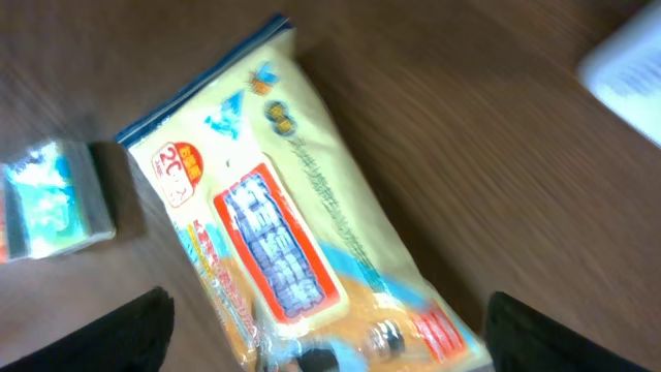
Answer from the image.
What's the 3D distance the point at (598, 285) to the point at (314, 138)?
distance from the point at (598, 285) to the point at (314, 138) is roughly 17.2 centimeters
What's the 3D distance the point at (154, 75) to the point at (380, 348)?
distance from the point at (154, 75) to the point at (380, 348) is roughly 23.5 centimeters
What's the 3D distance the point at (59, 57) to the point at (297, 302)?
distance from the point at (59, 57) to the point at (297, 302) is roughly 26.7 centimeters
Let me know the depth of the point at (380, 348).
From where the picture was taken, the point at (380, 348) is about 17.3 centimeters away.
